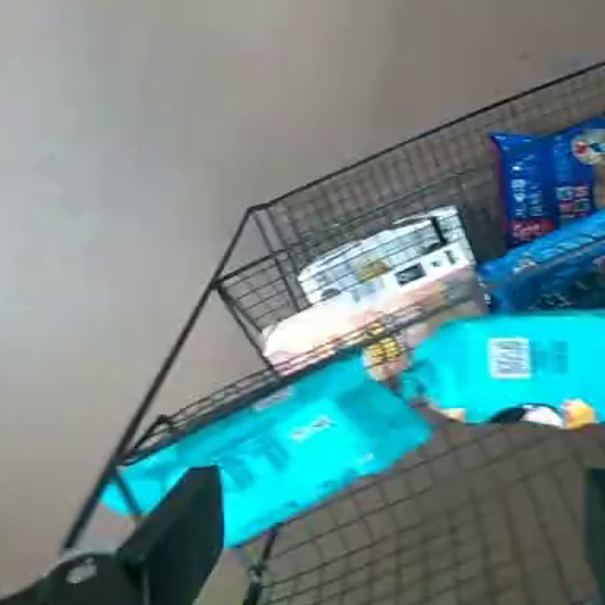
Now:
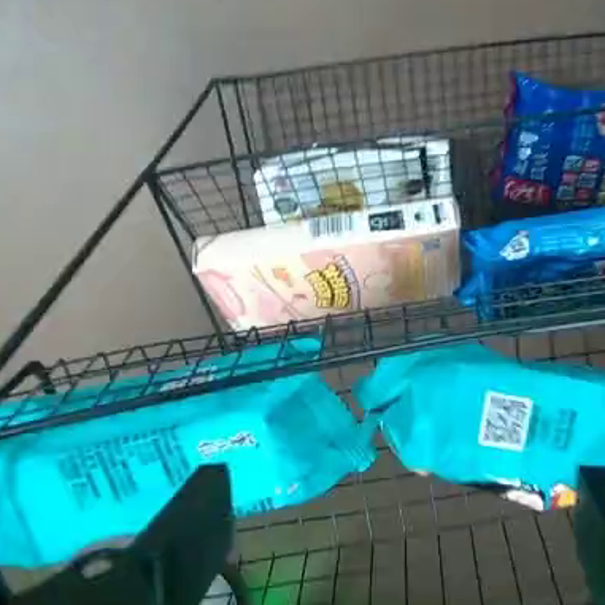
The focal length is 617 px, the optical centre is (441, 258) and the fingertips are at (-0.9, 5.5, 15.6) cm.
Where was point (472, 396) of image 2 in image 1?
[478, 344]
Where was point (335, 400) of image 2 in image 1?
[389, 393]
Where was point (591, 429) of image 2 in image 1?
[582, 352]
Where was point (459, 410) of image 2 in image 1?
[470, 356]
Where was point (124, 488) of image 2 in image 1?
[243, 481]
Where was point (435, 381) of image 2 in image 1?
[447, 339]
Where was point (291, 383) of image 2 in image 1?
[350, 379]
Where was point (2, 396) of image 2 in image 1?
[146, 437]
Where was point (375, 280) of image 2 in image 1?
[414, 327]
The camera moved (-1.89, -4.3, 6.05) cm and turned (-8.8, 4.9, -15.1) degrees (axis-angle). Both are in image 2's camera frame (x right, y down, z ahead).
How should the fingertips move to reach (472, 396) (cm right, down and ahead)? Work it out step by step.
Match in image 1: (478, 344)
Lens distortion: small
Corrected for the turn = (478, 344) rotated by (8.8, -4.9, 15.1) degrees = (415, 249)
Parallax in y = 249 - 396 = -147 px
Pixels from centre = 249 - 258 = -9 px
Depth = (focal length × move down - pixels from centre × move ahead) / parallax = (617 × (-4.3) - (-9) × 6.05) / (-147) = (-2653.1 - (-54.45)) / (-147) = -2598.65 / (-147) = 17.7 cm
Right of the camera = (x - centre x) × depth / focal length = (472 - 441) × 17.7 / 617 = 0.9 cm
Down from the camera = (y - centre y) × depth / focal length = (396 - 258) × 17.7 / 617 = 4.0 cm
Offset = (right, down, depth) - fingertips = (0.9, 4.0, 17.7) - (-0.9, 5.5, 15.6) = (1.8, -1.5, 2.1) cm
Between the fingers? no
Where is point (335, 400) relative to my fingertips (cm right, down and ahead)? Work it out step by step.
Match in image 1: (389, 393)
Lens distortion: small
Corrected for the turn = (389, 393) rotated by (8.8, -4.9, 15.1) degrees = (316, 273)
Parallax in y = 273 - 400 = -127 px
Pixels from centre = 273 - 258 = 15 px
Depth = (focal length × move down - pixels from centre × move ahead) / parallax = (617 × (-4.3) - 15 × 6.05) / (-127) = (-2653.1 - 90.75) / (-127) = -2743.85 / (-127) = 21.6 cm
Right of the camera = (x - centre x) × depth / focal length = (335 - 441) × 21.6 / 617 = -3.7 cm
Down from the camera = (y - centre y) × depth / focal length = (400 - 258) × 21.6 / 617 = 5.0 cm
Offset = (right, down, depth) - fingertips = (-3.7, 5.0, 21.6) - (-0.9, 5.5, 15.6) = (-2.8, -0.5, 6.0) cm
Between the fingers? no
